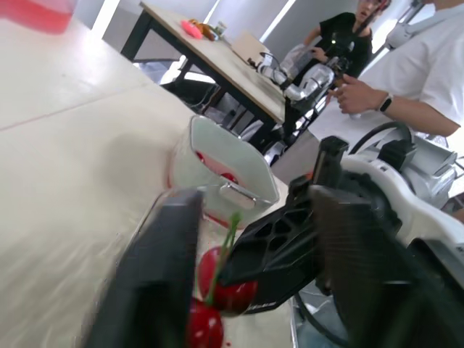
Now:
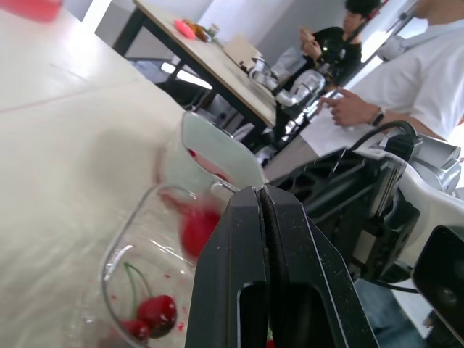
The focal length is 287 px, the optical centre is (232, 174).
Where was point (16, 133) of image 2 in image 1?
[33, 144]
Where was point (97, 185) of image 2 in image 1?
[110, 191]
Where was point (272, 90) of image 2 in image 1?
[281, 85]
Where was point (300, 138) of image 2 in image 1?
[308, 133]
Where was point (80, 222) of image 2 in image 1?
[95, 227]
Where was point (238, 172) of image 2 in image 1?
[246, 171]
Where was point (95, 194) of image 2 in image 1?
[108, 199]
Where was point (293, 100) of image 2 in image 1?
[302, 94]
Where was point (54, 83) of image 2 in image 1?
[66, 92]
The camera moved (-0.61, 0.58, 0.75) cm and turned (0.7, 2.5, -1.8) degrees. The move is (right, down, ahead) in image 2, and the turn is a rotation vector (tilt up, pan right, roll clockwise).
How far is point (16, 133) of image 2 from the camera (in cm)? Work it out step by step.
Match in image 1: (33, 144)
Lens distortion: small
Without the rotation = (33, 144) rotated by (-0.7, -2.5, 1.8) degrees = (15, 140)
Shift in y = 140 - 133 = 7 px, too small to triangulate
Depth by eye ~ 27.7 cm
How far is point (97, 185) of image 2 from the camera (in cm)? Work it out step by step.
Match in image 1: (110, 191)
Lens distortion: small
Without the rotation = (110, 191) rotated by (-0.7, -2.5, 1.8) degrees = (94, 191)
Shift in y = 191 - 185 = 6 px, too small to triangulate
Depth by eye ~ 29.8 cm
